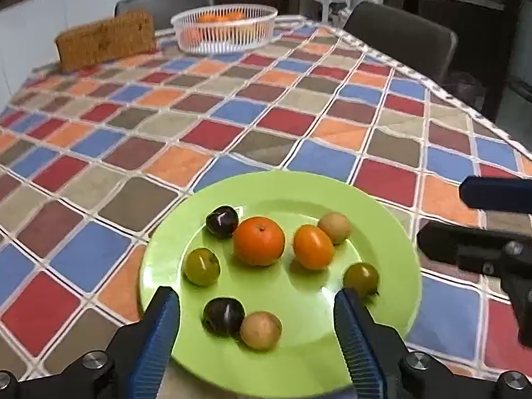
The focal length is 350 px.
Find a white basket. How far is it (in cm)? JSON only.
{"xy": [208, 38], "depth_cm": 72.2}
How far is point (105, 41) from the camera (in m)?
0.720
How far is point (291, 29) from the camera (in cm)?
89.4
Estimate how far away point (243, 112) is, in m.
0.491
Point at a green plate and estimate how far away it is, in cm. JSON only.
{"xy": [305, 366], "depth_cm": 20.2}
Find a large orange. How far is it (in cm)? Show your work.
Position in the image: (258, 241)
Endpoints: (233, 241), (284, 241)
Size in pixels = 284 - 233 = 51 px
Actual size: about 4.0 cm
Depth = focal length * actual size / size in pixels = 350 * 4.0 / 51 = 27.5 cm
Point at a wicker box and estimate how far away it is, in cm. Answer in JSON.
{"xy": [124, 35], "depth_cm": 73.1}
